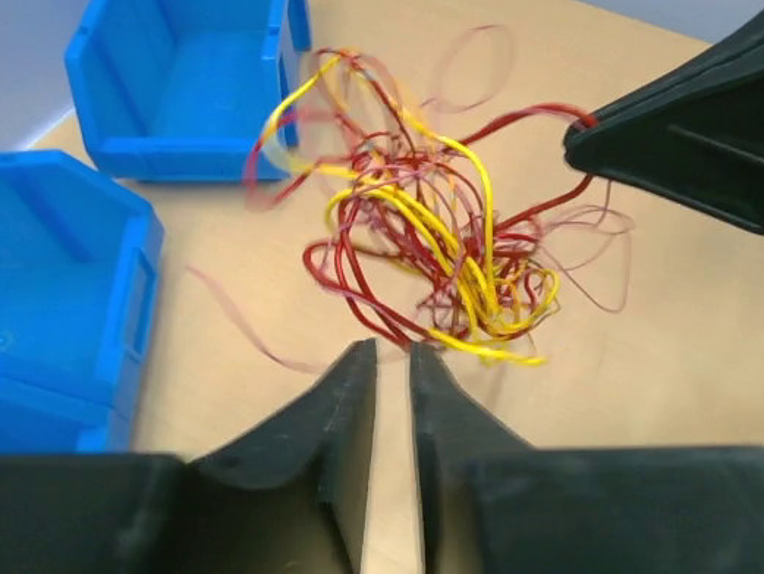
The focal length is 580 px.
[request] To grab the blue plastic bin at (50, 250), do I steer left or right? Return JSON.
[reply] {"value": "left"}
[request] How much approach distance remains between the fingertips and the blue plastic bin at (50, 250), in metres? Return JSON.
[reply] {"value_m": 0.205}
